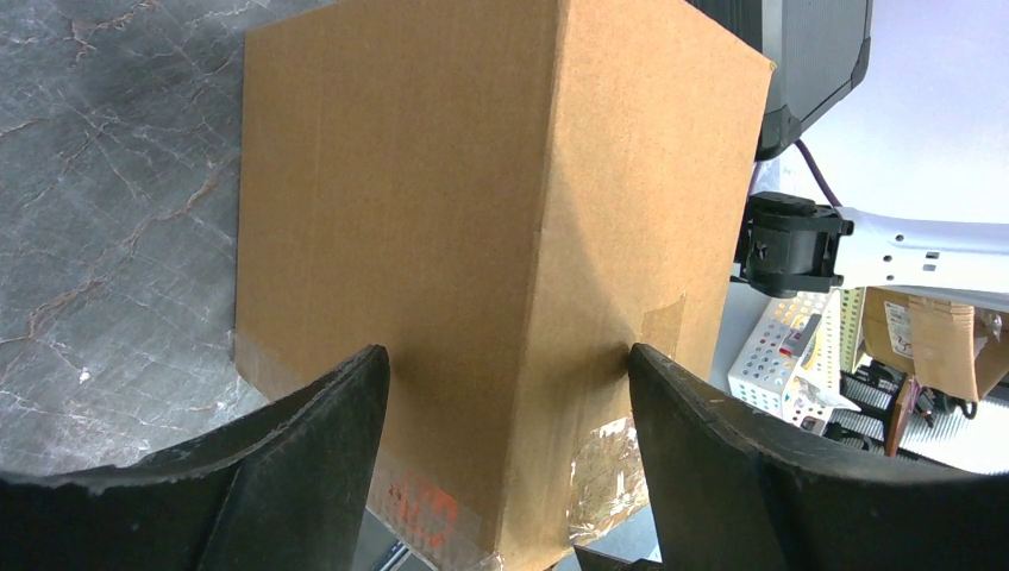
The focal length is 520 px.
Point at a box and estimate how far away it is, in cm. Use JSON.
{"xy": [499, 148], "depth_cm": 11.4}
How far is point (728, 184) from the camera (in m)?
0.17
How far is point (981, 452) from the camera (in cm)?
351.9
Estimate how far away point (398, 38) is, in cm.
13.7
